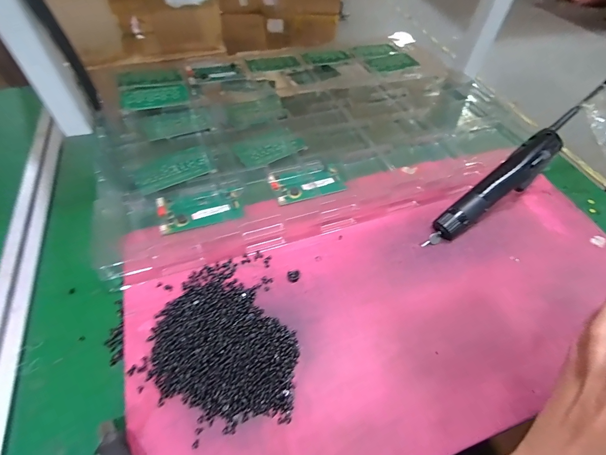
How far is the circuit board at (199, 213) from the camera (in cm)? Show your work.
Edge pixels: (158, 217), (241, 200)
Physical size ~ 11.3 cm
Apparent size = sqrt((241 - 158)**2 + (217 - 200)**2) = 85 px
Focal length ~ 320 px
Distance = focal length * physical size / apparent size = 320 * 11.3 / 85 = 42.5 cm
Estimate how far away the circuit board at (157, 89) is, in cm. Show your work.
Edge pixels: (118, 92), (186, 85)
Physical size ~ 12.0 cm
Apparent size = sqrt((186 - 118)**2 + (92 - 85)**2) = 68 px
Distance = focal length * physical size / apparent size = 320 * 12.0 / 68 = 56.5 cm
